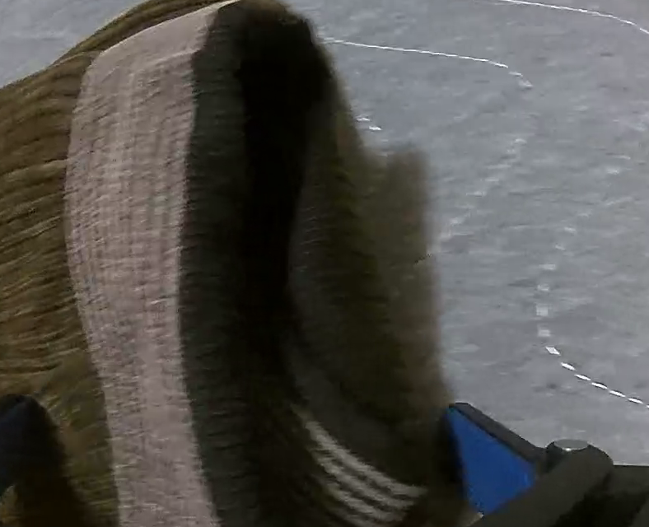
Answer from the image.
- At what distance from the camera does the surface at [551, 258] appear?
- 18 centimeters
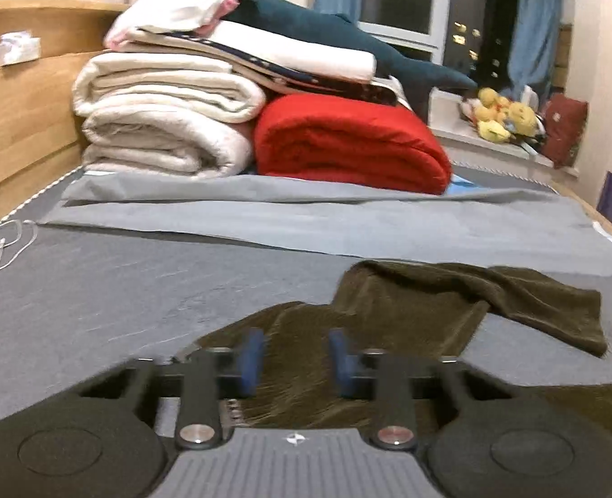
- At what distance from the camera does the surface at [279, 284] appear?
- 59 centimeters
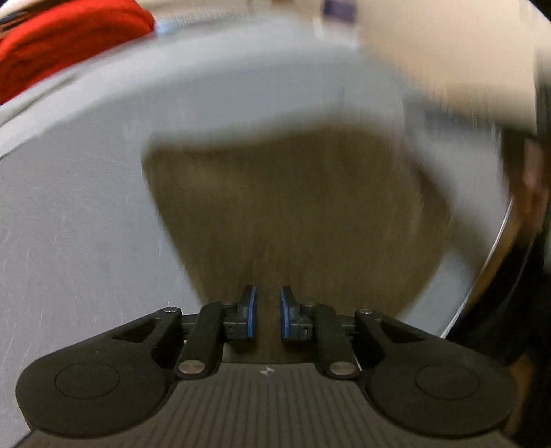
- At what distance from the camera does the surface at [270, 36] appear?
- 67 centimeters
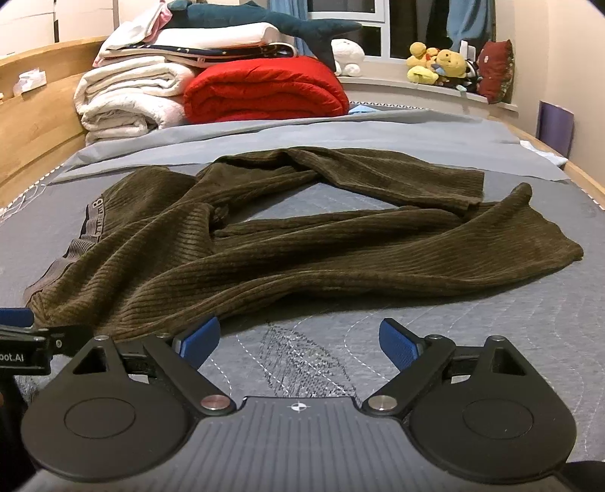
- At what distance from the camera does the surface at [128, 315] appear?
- 29 centimeters
